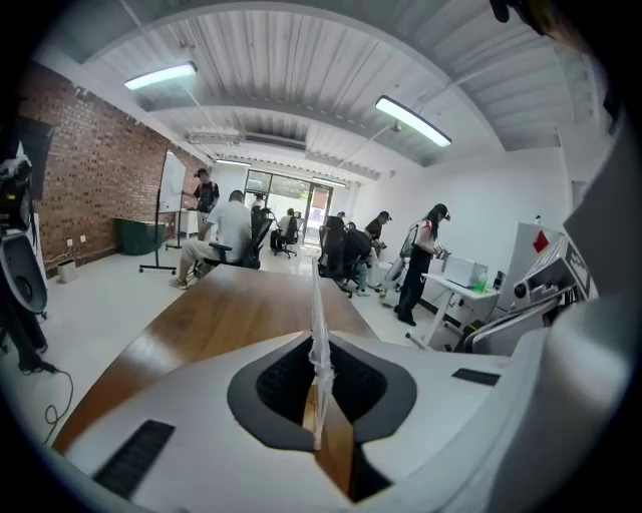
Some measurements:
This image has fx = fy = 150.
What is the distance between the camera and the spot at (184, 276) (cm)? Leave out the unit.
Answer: 152.8
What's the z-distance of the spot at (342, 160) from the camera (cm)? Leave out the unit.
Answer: 435.8
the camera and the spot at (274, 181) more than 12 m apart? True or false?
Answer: false
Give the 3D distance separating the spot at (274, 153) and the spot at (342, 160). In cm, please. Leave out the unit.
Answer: 210.7
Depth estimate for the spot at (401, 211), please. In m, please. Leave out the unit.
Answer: 3.767
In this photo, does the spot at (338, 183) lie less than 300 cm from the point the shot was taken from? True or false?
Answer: false
